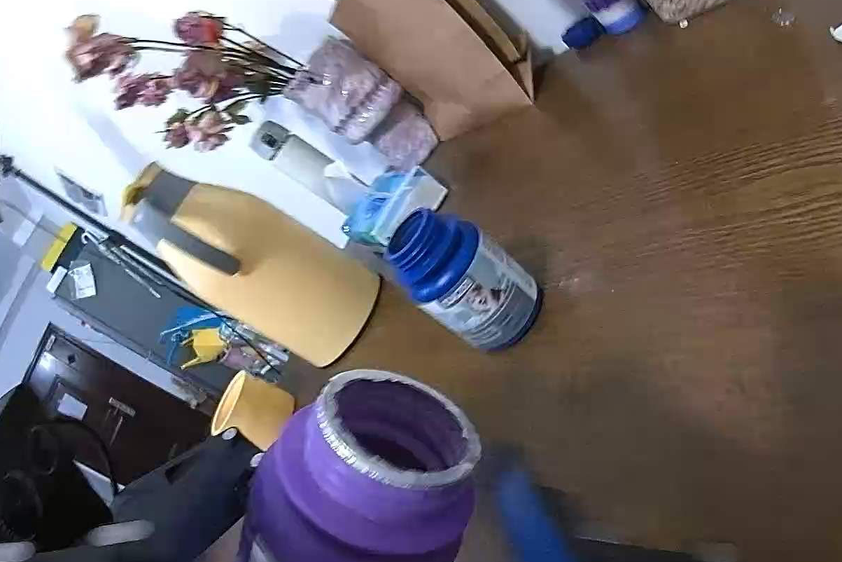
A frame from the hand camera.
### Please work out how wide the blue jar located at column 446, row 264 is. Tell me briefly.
Looks like 61 mm.

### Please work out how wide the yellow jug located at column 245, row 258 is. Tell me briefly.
Looks like 131 mm.

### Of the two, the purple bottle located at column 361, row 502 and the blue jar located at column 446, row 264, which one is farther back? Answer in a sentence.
My answer is the blue jar.

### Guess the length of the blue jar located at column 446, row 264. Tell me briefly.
108 mm, roughly.

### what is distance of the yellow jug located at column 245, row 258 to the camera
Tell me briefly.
432 mm, roughly.

